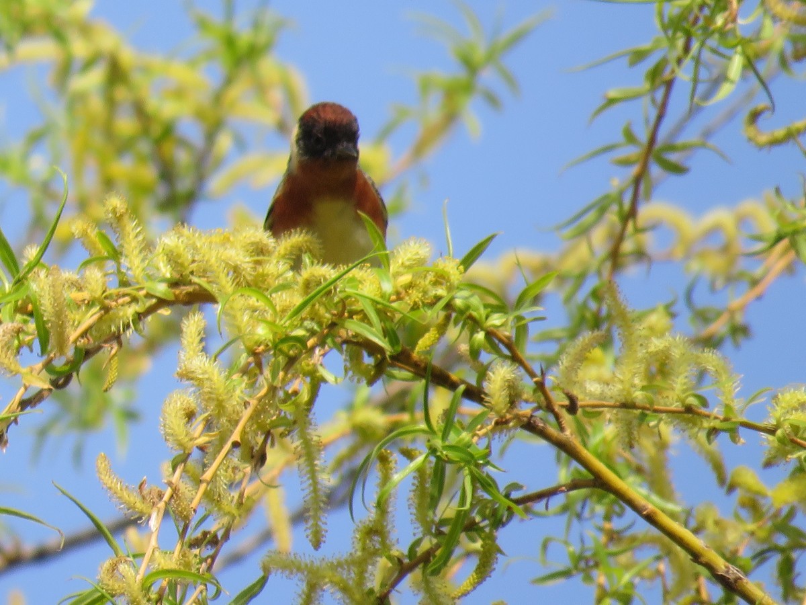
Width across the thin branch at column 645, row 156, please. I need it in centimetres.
0.4 cm

